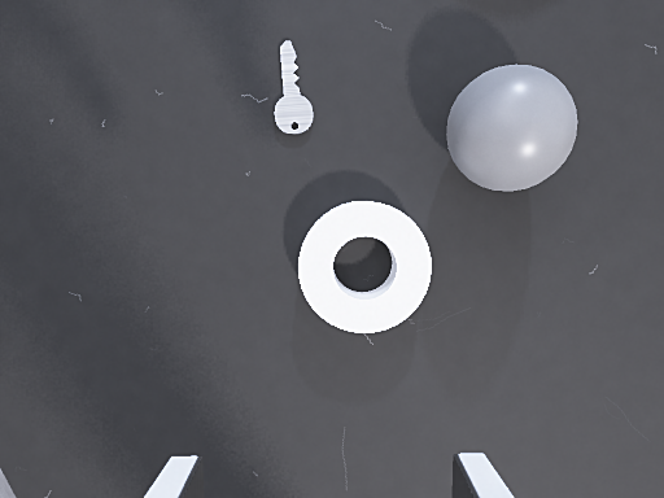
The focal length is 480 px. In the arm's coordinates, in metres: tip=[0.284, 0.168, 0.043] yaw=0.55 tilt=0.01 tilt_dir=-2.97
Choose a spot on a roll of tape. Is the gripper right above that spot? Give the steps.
Roll of tape: pixel (381, 298)
Where the gripper would land: (330, 336)
Offset right in the picture ~ 0.025 m
Offset up in the picture ~ 0.024 m
Picture right, in the arm's axes = (cos(yaw), sin(yaw)) = (cos(0.55), sin(0.55)) = (0.853, 0.523)
Picture up, in the arm's axes = (-sin(yaw), cos(yaw)) = (-0.523, 0.853)
Move = offset right * picture right + offset up * picture up = 0.025 * (0.853, 0.523) + 0.024 * (-0.523, 0.853) = (0.009, 0.034) m
New position = tip + move = (0.284, 0.168) + (0.009, 0.034) = (0.293, 0.202) m
Length of the move = sqrt(0.009**2 + 0.034**2) = 0.035 m
Lined up (within 0.02 m)? 0.035 >= 0.02, so no
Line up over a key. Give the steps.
Key: pixel (292, 97)
Where the gripper would land: (330, 336)
Offset right in the picture ~ -0.019 m
Offset up in the picture ~ 0.126 m
Picture right, in the arm's axes = (cos(yaw), sin(yaw)) = (cos(0.55), sin(0.55)) = (0.853, 0.523)
Picture up, in the arm's axes = (-sin(yaw), cos(yaw)) = (-0.523, 0.853)
Move = offset right * picture right + offset up * picture up = -0.019 * (0.853, 0.523) + 0.126 * (-0.523, 0.853) = (-0.082, 0.098) m
New position = tip + move = (0.284, 0.168) + (-0.082, 0.098) = (0.202, 0.266) m
Length of the move = sqrt((-0.082)**2 + 0.098**2) = 0.128 m
Lined up already (within 0.02 m)? 0.128 >= 0.02, so no
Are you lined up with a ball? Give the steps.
Ball: pixel (511, 127)
Where the gripper would land: (330, 336)
Offset right in the picture ~ 0.075 m
Offset up in the picture ~ 0.103 m
Picture right, in the arm's axes = (cos(yaw), sin(yaw)) = (cos(0.55), sin(0.55)) = (0.853, 0.523)
Picture up, in the arm's axes = (-sin(yaw), cos(yaw)) = (-0.523, 0.853)
Move = offset right * picture right + offset up * picture up = 0.075 * (0.853, 0.523) + 0.103 * (-0.523, 0.853) = (0.010, 0.127) m
New position = tip + move = (0.284, 0.168) + (0.010, 0.127) = (0.294, 0.295) m
Length of the move = sqrt(0.010**2 + 0.127**2) = 0.127 m
Lined up (within 0.02 m)? 0.127 >= 0.02, so no
